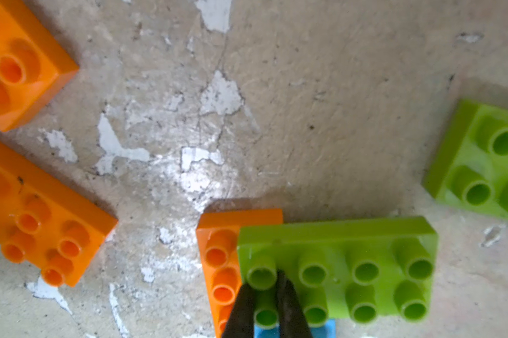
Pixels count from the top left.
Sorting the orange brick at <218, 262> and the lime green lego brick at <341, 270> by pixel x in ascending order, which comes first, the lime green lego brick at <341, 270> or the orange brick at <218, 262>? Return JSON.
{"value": "the orange brick"}
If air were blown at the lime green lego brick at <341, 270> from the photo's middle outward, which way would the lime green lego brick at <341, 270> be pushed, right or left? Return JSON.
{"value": "right"}
